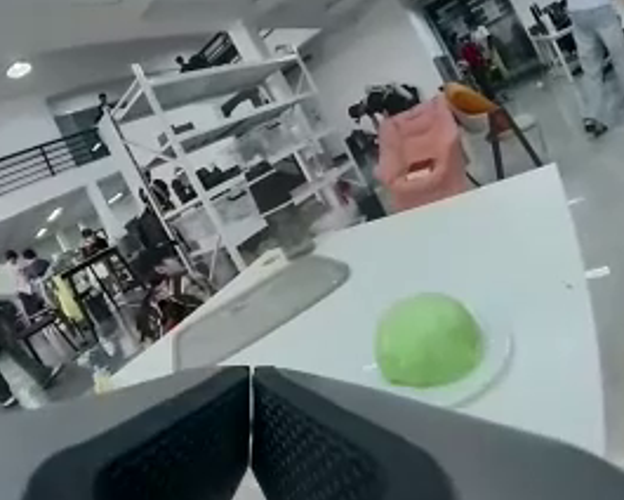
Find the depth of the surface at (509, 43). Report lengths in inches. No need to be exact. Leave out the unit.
181
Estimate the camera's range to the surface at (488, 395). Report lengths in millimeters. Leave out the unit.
290
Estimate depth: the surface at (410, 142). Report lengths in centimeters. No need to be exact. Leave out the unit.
272
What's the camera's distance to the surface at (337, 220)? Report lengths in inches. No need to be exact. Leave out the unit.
138
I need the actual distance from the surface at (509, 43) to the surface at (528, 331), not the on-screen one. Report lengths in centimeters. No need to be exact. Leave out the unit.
599
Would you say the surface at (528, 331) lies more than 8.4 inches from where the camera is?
Yes.
